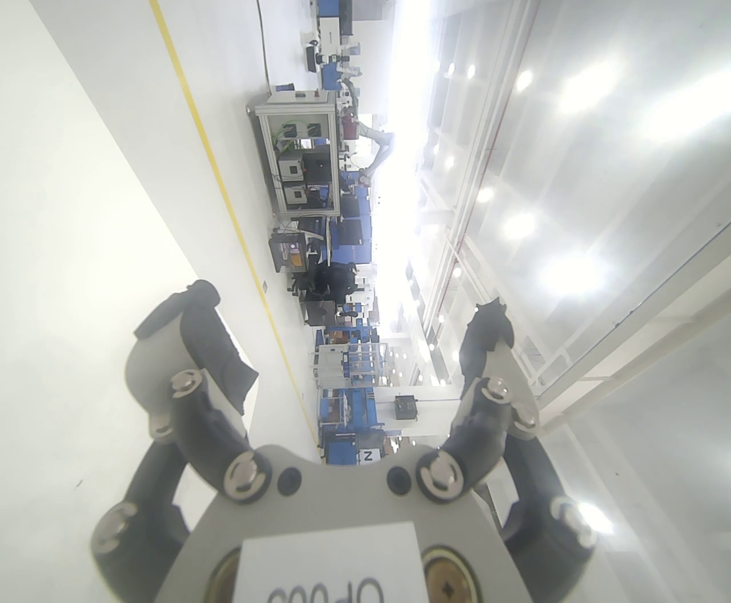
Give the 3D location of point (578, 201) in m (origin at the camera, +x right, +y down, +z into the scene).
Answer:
(3.842, -1.650, 4.307)

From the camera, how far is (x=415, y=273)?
7.965 metres

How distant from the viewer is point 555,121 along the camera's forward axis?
4446 mm

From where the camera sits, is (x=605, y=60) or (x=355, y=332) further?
(x=355, y=332)

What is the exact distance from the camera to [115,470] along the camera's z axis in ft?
1.188

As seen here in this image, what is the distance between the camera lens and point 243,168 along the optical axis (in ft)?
8.153

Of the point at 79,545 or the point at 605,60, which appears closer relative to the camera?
the point at 79,545

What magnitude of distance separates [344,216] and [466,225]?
15.422ft

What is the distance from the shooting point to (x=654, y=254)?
3550 millimetres

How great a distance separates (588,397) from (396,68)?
8.042m

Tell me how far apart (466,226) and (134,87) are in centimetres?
712.3

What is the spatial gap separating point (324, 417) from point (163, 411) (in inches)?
272.80

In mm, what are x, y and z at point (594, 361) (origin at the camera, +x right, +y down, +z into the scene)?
(4125, 1055, 4320)

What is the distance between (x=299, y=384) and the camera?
453.5 cm

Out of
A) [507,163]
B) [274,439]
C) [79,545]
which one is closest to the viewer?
[79,545]

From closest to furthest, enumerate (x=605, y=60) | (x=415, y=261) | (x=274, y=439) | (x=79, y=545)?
(x=79, y=545) → (x=274, y=439) → (x=605, y=60) → (x=415, y=261)

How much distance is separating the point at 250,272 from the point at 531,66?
6328 millimetres

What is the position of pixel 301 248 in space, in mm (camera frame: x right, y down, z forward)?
(-655, -669, 3341)

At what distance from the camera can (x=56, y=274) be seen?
0.296 meters

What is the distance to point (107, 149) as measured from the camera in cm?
36.3

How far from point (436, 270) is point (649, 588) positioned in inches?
272.29

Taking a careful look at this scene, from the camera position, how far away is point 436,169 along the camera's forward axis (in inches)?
276.56

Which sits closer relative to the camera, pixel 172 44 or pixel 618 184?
pixel 172 44
